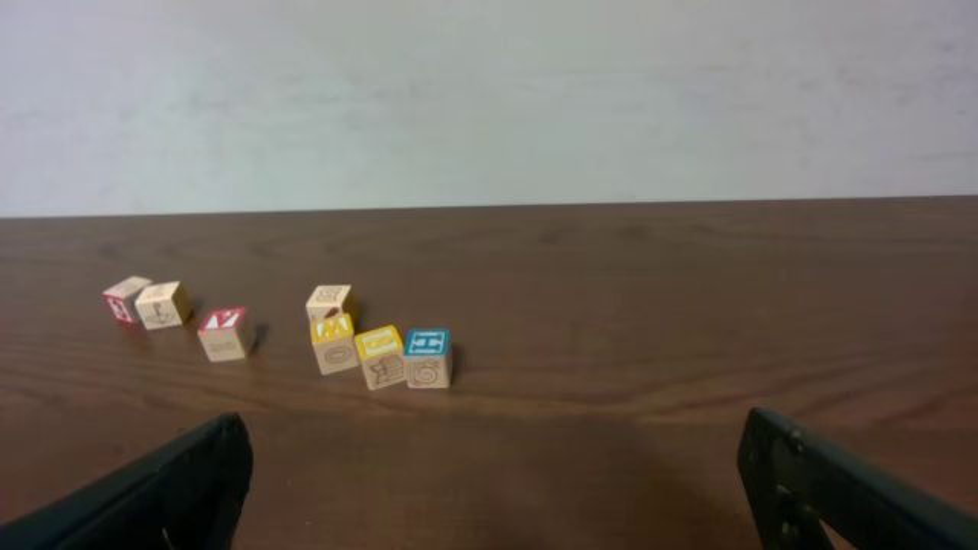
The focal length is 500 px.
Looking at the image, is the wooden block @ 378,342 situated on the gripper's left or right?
Left, I think.

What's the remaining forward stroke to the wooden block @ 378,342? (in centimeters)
22.2 cm from the fingertips.

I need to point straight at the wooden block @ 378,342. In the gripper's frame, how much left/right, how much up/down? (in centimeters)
It's 7.6 cm to the left and 11.6 cm down in the gripper's frame.

